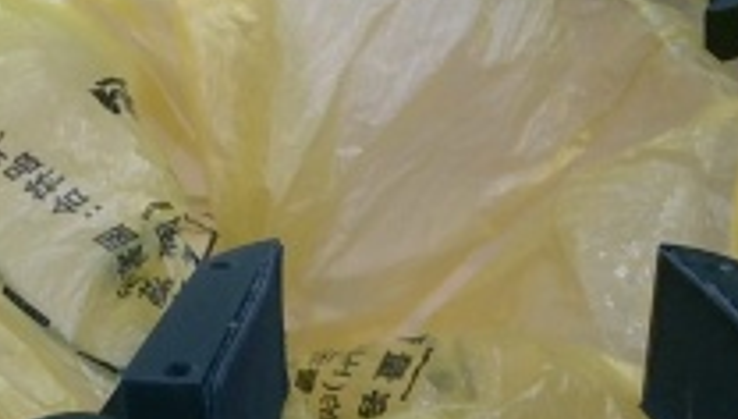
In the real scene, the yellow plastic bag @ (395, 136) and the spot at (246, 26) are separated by 4.2 cm, point to point.
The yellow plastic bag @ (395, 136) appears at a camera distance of 17.7 cm.
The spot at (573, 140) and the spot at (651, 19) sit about 3.3 cm from each other.
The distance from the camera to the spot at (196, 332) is 8.0 cm.
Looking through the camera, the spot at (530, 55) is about 18.0 cm away.
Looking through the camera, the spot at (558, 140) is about 18.1 cm away.
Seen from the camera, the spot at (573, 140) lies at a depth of 18.1 cm.
